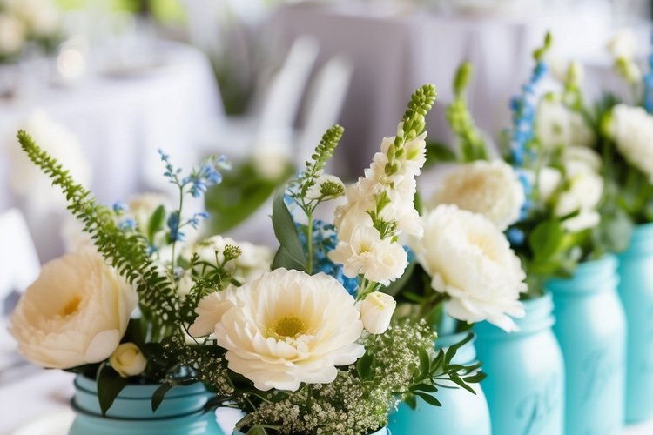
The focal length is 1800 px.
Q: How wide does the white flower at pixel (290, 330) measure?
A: 7.5 cm
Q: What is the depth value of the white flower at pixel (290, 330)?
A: 94.9 cm
